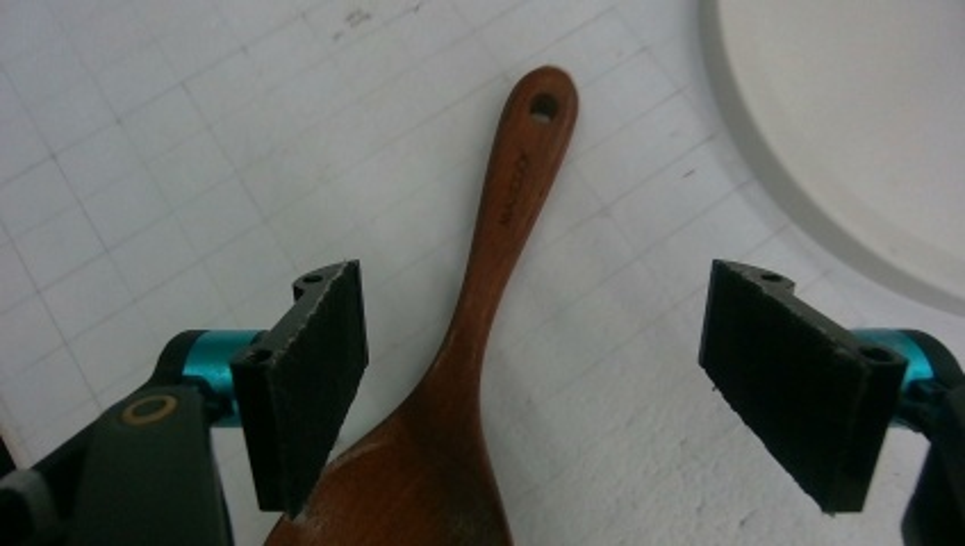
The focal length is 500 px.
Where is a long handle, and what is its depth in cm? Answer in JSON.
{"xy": [538, 119], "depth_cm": 16.7}
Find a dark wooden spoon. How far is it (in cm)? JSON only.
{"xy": [406, 492], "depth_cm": 14.0}
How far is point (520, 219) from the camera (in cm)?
15.2
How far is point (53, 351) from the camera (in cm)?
15.5
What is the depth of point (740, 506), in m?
0.148
